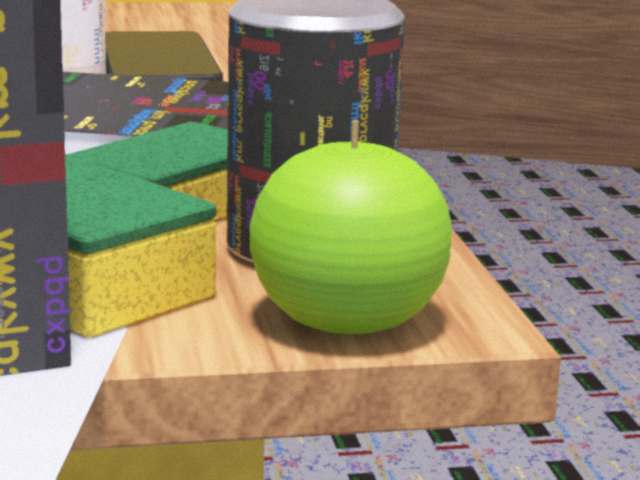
How far away does pixel <268, 98> sit from the point where this was shot? (Unit: cm) No need to be exact. Spell it out.
fifty-eight centimetres

Figure out whether the sponge located at <133, 248> or the phone located at <160, 55> is nearer the camera.
the sponge

From the camera, how far is pixel <220, 132>? (Unit: cm) No need to be exact. Spell it out.
seventy centimetres

